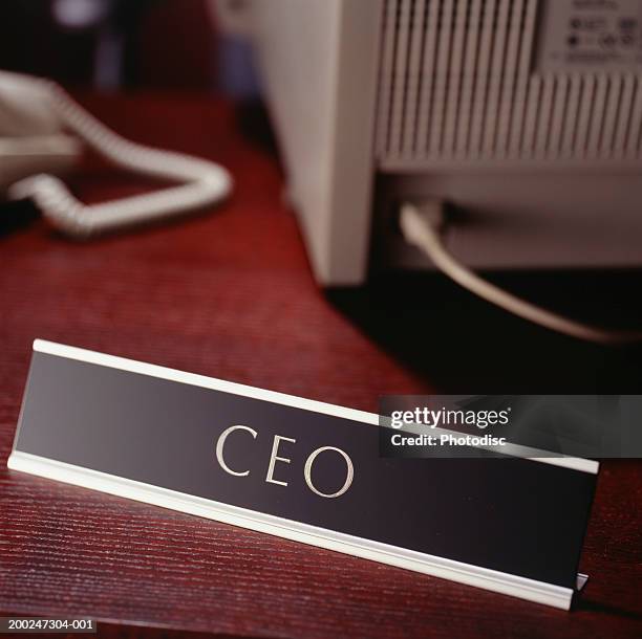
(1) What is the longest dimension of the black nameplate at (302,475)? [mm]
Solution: 197 mm.
